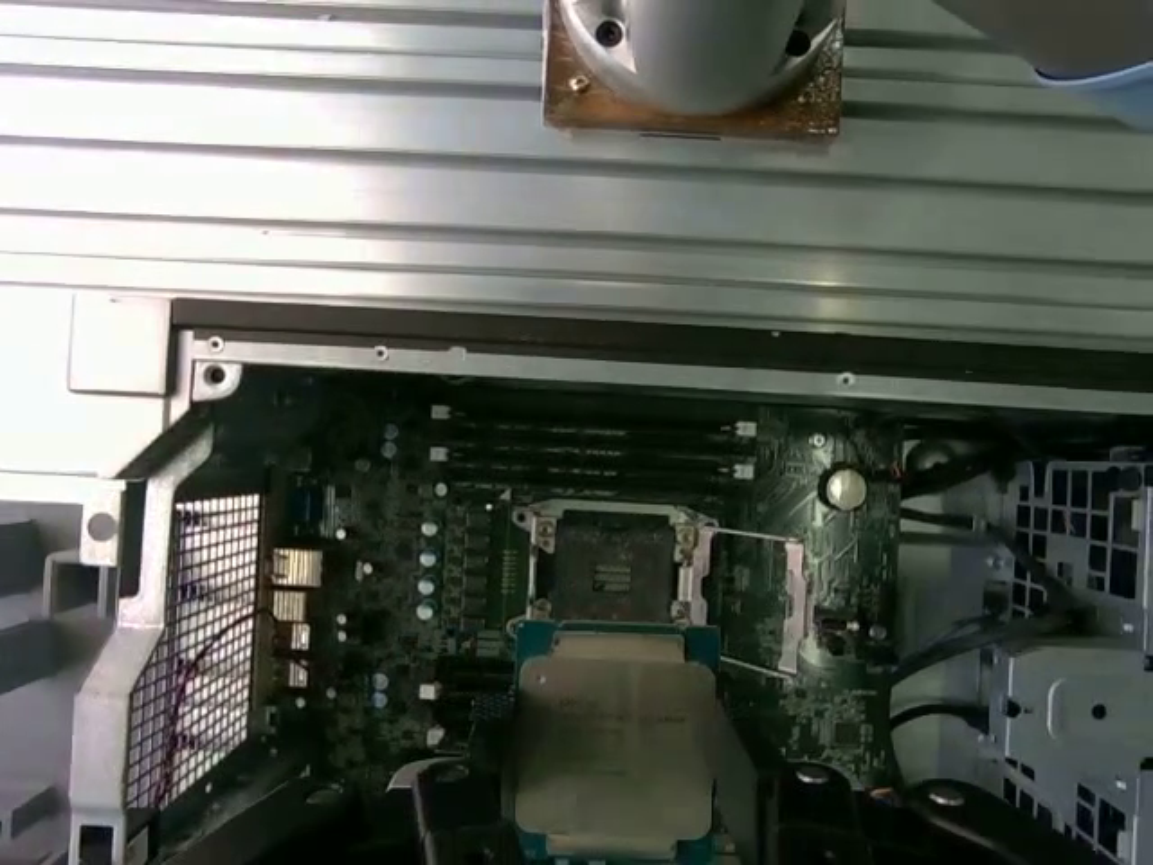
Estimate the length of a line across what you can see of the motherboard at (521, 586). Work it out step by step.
True size ≈ 30.0 cm
Endpoints: (274, 582), (891, 594)
Apparent size = √((891 - 274)² + (594 - 582)²) = 617 px
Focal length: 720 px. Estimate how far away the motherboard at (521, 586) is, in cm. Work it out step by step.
Distance from the camera = focal length × true size / apparent size = 720 × 30.0 / 617 = 35.0 cm
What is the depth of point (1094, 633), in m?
0.31
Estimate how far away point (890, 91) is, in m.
0.39
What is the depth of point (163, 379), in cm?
21.1
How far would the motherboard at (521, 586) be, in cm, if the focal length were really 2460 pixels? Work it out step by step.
Distance from the camera = focal length × true size / apparent size = 2460 × 30.0 / 617 = 119.6 cm
